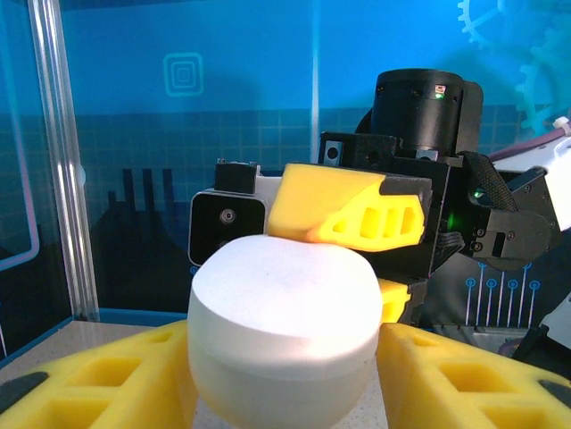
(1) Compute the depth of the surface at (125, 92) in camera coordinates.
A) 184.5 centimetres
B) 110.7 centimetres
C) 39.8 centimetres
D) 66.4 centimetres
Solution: D)
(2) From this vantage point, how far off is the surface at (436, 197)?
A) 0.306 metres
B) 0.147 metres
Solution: B)
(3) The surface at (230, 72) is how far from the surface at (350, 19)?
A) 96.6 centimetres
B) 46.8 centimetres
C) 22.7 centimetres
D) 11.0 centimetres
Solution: C)
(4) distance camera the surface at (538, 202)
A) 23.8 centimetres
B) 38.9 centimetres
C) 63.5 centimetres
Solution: A)
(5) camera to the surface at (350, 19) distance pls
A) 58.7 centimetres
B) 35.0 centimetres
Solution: A)
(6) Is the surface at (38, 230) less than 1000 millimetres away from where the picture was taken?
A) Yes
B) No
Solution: A)
